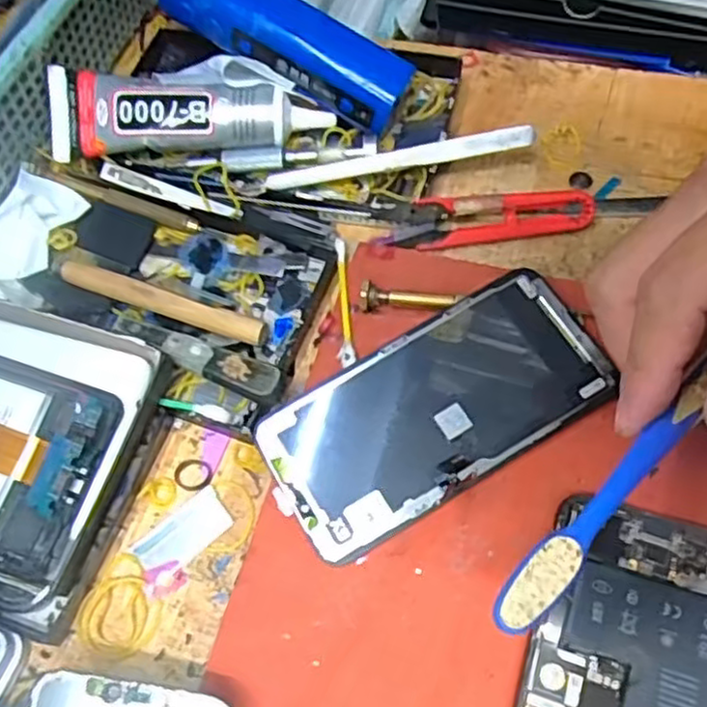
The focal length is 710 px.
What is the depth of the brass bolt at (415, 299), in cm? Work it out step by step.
Edges: (360, 289), (453, 305)
Actual size ≈ 4.2 cm
Apparent size = √((453 - 360)² + (305 - 289)²) = 94 px
Depth = focal length · actual size / apparent size = 710 · 4.2 / 94 = 31.7 cm
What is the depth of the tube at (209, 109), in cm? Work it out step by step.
Edges: (50, 113), (334, 115)
Actual size ≈ 14.0 cm
Apparent size = √((334 - 50)² + (115 - 113)²) = 284 px
Depth = focal length · actual size / apparent size = 710 · 14.0 / 284 = 35.0 cm
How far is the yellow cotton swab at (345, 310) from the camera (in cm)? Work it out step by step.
Edges: (343, 240), (347, 367)
Actual size ≈ 5.7 cm
Apparent size = √((347 - 343)² + (367 - 240)²) = 127 px
Depth = focal length · actual size / apparent size = 710 · 5.7 / 127 = 31.9 cm
